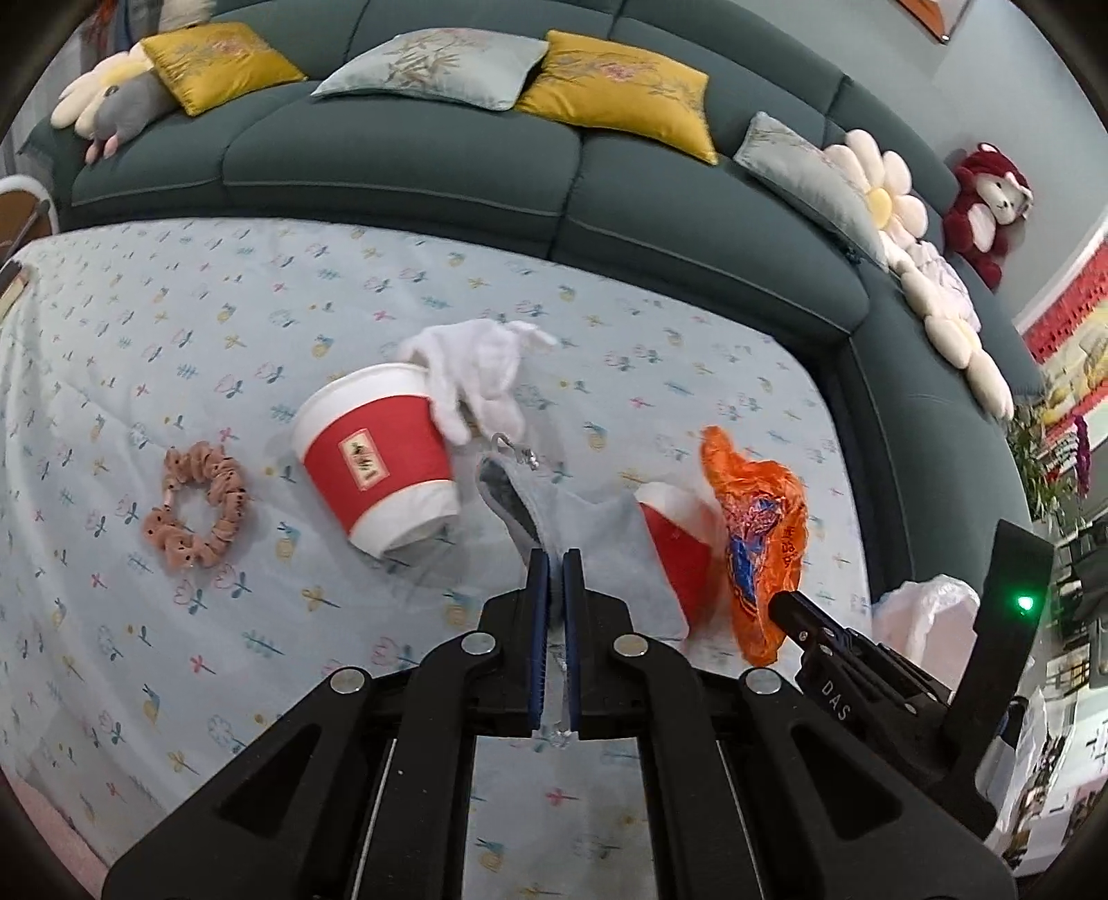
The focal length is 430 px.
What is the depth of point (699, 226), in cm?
65.3
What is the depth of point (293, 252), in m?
0.286
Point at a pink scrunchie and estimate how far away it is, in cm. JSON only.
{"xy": [197, 512], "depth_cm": 17.6}
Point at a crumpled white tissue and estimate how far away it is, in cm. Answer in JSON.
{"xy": [478, 366], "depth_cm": 22.7}
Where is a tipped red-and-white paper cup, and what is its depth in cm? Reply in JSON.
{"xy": [675, 546], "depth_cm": 20.2}
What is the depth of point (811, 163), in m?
0.680
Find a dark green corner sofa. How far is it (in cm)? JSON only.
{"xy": [415, 160], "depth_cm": 56.3}
